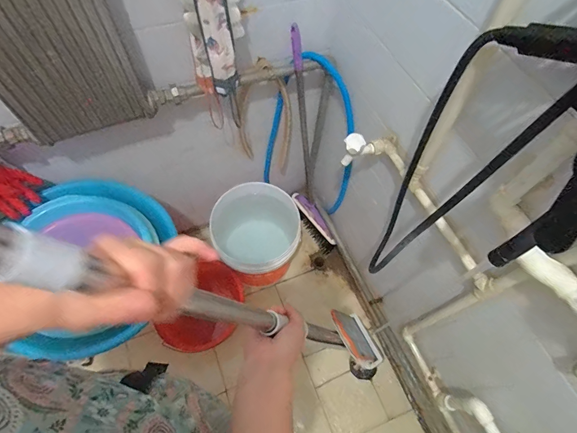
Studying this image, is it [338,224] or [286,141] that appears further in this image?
[338,224]

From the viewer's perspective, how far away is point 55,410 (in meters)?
0.26

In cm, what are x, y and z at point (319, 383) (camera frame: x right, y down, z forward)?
(11.3, 60.8, 120.3)

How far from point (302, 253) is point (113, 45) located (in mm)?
1014

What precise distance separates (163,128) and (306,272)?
80.2 centimetres

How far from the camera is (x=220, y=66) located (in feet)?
2.30

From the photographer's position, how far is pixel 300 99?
0.99 meters

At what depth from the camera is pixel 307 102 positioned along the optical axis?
99.5 centimetres

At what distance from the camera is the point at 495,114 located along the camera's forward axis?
1.682 feet

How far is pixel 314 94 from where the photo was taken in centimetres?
97.5

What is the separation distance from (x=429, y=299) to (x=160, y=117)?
33.95 inches

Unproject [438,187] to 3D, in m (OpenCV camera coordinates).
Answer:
(0.305, -0.060, 0.672)

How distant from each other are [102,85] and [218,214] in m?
0.59

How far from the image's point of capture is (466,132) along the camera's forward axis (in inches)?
22.10

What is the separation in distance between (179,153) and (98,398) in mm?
829

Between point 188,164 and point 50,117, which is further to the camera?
point 188,164

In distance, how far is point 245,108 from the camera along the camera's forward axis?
0.96 metres

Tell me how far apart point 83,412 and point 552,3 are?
0.64 meters

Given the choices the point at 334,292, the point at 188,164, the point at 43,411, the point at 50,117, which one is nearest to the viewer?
the point at 43,411

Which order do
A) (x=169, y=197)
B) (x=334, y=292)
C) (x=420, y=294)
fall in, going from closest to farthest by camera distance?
(x=420, y=294) < (x=169, y=197) < (x=334, y=292)

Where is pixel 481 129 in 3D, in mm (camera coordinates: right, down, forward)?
(315, -143, 542)

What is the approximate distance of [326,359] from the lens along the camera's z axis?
1223mm

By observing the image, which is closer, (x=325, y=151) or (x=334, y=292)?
(x=325, y=151)
